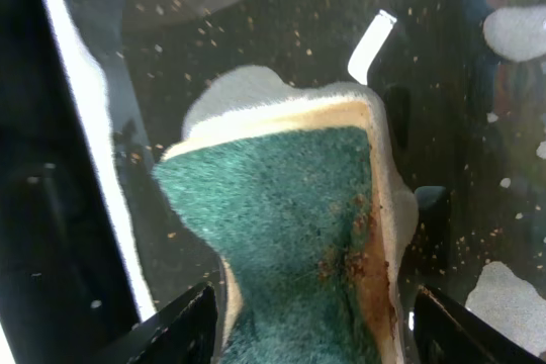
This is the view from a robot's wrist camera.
Are the gripper fingertips closer than 0.018 meters to the green-and-tan sponge near (x=286, y=203)?
a: Yes
b: No
b: No

